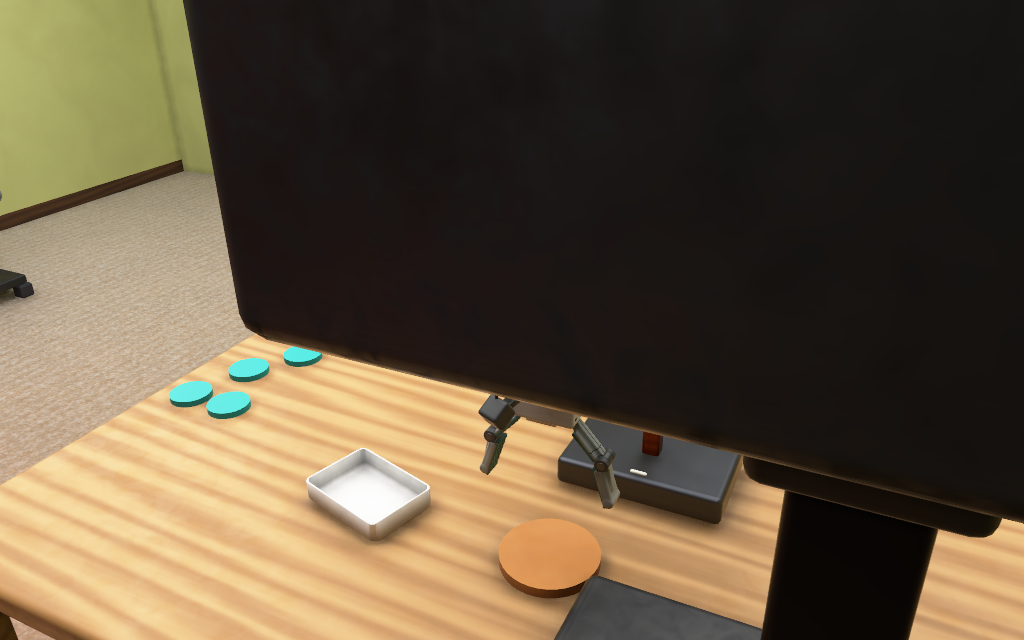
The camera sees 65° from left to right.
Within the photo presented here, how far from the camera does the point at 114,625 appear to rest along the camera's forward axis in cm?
87.8

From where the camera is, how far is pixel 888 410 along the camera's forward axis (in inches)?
17.86

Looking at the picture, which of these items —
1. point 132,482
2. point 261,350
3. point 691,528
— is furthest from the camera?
point 261,350

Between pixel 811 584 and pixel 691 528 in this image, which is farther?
pixel 691 528

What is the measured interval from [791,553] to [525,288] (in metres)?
0.280

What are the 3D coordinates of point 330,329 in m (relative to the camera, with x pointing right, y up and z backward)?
(-0.139, -0.007, -0.623)

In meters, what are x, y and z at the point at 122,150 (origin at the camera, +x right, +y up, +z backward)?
(-2.383, 1.037, -4.962)

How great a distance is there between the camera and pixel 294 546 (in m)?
0.986

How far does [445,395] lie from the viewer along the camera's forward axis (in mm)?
1299

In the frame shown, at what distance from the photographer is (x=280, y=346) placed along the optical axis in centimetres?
146.1

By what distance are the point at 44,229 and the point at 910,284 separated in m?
4.838

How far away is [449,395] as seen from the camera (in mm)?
1298

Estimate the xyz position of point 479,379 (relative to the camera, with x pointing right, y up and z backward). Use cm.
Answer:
(-2.3, -4.2, -57.9)

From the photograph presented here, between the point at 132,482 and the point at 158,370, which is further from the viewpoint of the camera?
the point at 158,370

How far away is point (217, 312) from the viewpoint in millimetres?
3395

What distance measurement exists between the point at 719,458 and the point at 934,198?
71.2 cm

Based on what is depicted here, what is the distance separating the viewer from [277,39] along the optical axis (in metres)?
0.536

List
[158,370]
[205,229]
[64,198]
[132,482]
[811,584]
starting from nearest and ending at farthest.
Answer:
[811,584]
[132,482]
[158,370]
[205,229]
[64,198]

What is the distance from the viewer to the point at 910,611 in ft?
1.866

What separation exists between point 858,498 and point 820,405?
0.099 metres

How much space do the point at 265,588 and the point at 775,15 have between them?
2.648 ft

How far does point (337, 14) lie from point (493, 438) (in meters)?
0.521

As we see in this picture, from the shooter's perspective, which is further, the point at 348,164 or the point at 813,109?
the point at 348,164
